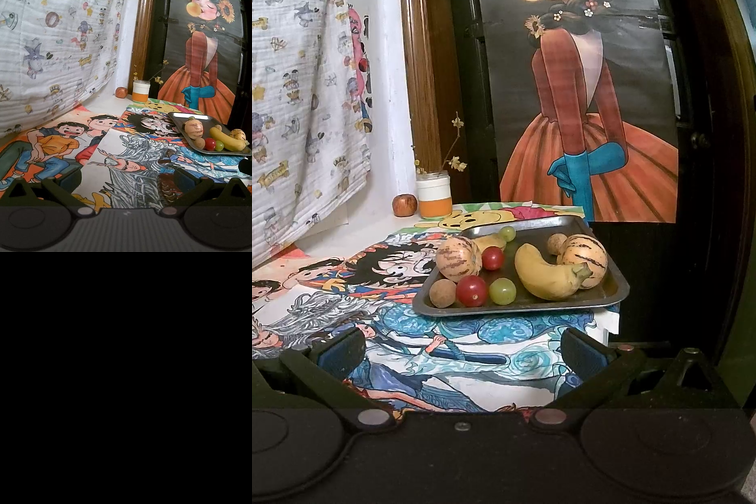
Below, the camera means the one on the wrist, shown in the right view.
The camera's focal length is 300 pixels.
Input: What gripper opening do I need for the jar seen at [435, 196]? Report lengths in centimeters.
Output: 8.2
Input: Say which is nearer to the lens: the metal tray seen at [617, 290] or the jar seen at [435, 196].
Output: metal tray
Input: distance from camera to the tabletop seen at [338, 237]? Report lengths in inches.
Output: 24.5
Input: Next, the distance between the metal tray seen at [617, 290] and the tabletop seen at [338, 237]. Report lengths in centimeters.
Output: 56.2
